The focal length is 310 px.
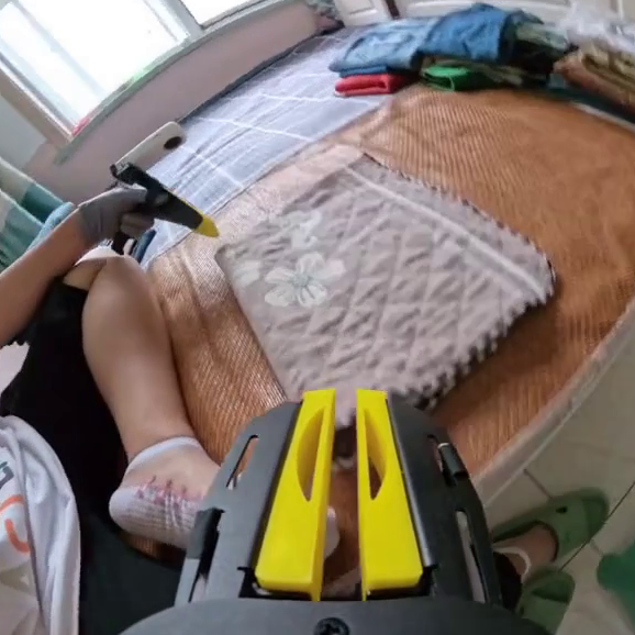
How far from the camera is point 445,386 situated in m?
0.255

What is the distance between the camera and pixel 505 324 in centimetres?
26.2

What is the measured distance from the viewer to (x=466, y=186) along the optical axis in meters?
0.405

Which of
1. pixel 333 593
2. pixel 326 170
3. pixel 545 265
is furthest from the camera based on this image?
pixel 326 170

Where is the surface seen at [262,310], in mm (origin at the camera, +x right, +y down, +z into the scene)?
(-72, -11, 407)

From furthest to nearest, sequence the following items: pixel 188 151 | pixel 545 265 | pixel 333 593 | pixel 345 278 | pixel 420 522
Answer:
pixel 188 151 > pixel 345 278 > pixel 545 265 > pixel 333 593 > pixel 420 522

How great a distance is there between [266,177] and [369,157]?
0.240 metres

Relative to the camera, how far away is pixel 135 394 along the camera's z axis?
0.360m

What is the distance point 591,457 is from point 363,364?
27.51 inches

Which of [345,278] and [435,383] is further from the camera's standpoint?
[345,278]

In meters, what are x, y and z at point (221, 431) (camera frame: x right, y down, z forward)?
(-0.114, 0.125, 0.332)

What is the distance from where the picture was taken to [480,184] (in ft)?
1.309

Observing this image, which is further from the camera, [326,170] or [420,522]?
[326,170]

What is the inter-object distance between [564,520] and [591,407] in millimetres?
316

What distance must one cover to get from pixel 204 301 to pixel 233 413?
222 mm

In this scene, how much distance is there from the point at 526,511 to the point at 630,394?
0.433 metres

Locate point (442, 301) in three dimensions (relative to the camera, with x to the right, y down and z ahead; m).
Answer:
(0.127, -0.020, 0.304)

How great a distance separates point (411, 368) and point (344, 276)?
6.02 inches

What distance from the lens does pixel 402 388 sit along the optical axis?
264 mm

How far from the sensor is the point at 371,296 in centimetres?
34.3

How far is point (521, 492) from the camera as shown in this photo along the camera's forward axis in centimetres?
53.7

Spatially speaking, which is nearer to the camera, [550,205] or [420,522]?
[420,522]

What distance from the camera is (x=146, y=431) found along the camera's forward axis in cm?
32.4
